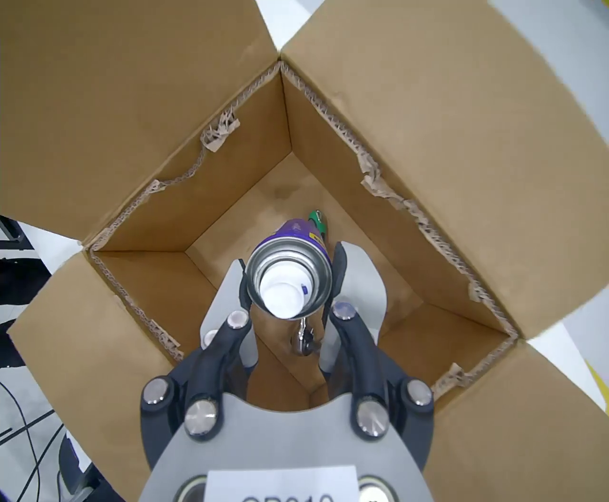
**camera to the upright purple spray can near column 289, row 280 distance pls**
The camera is 99 millimetres from the upright purple spray can near column 289, row 280.

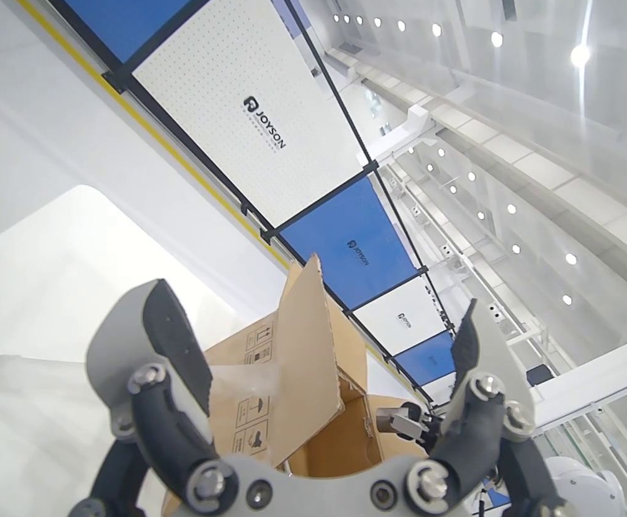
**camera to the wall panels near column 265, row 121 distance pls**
The camera is 2181 millimetres from the wall panels near column 265, row 121.

